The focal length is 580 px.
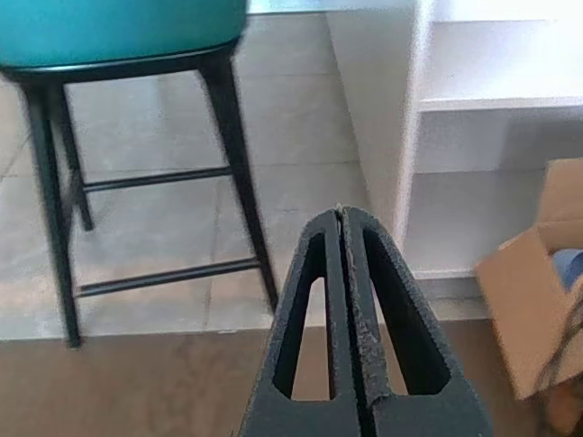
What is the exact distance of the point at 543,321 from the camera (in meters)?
0.857

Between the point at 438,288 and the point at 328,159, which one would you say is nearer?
the point at 438,288

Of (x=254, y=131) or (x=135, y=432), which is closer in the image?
(x=135, y=432)

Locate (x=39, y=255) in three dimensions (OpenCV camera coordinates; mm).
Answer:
(-583, 86, 1333)

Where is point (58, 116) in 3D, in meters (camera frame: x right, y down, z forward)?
(-0.475, -0.206, 1.187)

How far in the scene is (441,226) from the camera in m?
1.171

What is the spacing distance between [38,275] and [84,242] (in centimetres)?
13.4

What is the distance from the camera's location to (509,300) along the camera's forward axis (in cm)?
93.7

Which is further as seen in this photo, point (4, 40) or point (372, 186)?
point (372, 186)

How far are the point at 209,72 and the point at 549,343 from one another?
639mm

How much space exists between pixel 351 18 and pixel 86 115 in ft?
2.979

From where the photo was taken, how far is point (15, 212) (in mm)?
1475

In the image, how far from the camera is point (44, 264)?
1.309m

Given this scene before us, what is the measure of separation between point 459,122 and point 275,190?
1.636 feet

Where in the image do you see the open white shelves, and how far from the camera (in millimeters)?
[579, 88], 867 millimeters

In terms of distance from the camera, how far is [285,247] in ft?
4.385

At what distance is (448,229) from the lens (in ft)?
3.806

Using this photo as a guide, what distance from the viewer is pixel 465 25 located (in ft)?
3.615
